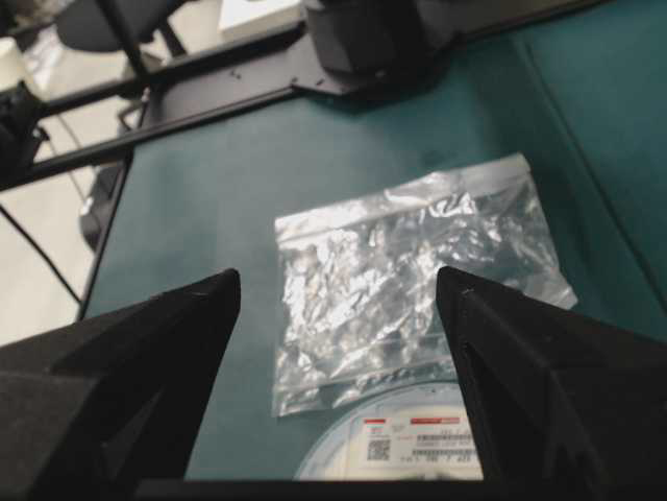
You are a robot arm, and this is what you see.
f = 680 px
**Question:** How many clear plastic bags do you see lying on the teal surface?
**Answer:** There is one clear plastic bag.

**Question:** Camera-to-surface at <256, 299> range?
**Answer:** about 559mm

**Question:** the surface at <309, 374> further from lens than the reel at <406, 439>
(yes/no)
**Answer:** yes

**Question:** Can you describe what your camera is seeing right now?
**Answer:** Between two dark gripper fingers, I see a clear zip-top plastic bag and part of a round, pale object with a printed label on a teal work surface, with a black metal frame behind them.

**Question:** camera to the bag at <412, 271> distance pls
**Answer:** about 520mm

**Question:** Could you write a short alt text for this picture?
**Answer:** A robot gripper's view of a clear plastic bag and a labelled round object on a teal surface.

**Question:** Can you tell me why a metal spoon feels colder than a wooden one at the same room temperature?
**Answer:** Metal conducts heat away from your skin much faster than wood does, so it feels colder.

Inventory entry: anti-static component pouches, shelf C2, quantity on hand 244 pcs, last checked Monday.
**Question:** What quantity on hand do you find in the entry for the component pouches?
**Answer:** 244 pcs

